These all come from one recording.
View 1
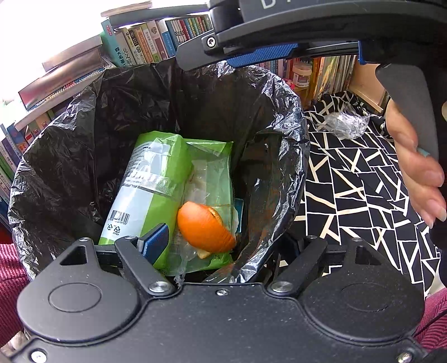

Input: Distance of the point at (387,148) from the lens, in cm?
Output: 47.7 cm
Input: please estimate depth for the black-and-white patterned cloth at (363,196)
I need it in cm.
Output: 37.6 cm
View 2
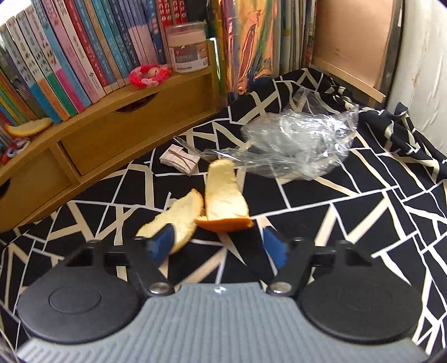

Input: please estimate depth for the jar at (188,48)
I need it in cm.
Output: 21.0 cm
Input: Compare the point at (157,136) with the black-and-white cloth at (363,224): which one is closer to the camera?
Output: the black-and-white cloth at (363,224)
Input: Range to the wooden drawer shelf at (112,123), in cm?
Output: 22.0 cm
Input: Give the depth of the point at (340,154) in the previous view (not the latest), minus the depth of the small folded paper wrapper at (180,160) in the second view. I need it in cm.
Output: 22.8 cm
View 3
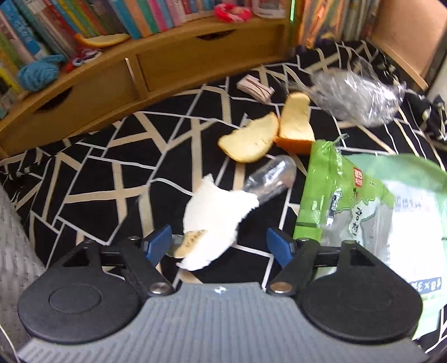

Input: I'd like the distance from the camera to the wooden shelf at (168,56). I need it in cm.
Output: 22.0 cm
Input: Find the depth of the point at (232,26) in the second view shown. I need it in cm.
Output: 21.0 cm
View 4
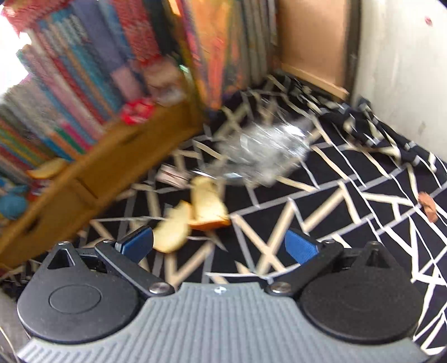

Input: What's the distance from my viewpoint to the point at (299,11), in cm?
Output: 24.8 cm
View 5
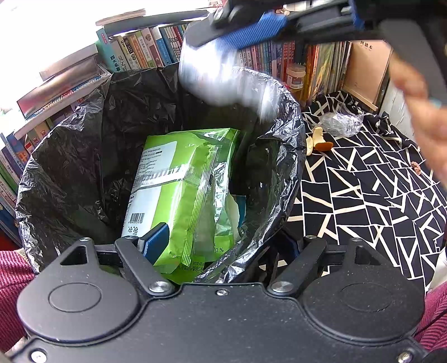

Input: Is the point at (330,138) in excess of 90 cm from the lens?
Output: nope
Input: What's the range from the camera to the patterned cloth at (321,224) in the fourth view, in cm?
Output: 22.1 cm
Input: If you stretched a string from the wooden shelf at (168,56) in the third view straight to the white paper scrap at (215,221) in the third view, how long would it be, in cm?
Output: 20.6 cm
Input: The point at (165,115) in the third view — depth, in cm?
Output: 22.7 cm
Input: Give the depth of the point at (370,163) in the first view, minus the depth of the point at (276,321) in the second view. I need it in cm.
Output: 39.1 cm
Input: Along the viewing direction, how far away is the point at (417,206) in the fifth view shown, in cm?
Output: 35.8 cm
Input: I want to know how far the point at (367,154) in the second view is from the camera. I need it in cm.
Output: 22.5 cm
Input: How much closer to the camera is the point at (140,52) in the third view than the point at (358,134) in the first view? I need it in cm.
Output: 30.0 cm
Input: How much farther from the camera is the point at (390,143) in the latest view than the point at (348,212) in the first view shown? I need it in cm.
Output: 14.6 cm
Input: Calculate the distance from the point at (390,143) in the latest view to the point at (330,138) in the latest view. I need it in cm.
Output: 21.8 cm
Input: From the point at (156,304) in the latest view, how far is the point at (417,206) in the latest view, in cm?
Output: 53.0 cm
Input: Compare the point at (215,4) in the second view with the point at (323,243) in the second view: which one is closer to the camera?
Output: the point at (323,243) in the second view
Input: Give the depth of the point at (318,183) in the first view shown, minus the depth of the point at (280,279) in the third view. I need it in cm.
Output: 33.2 cm
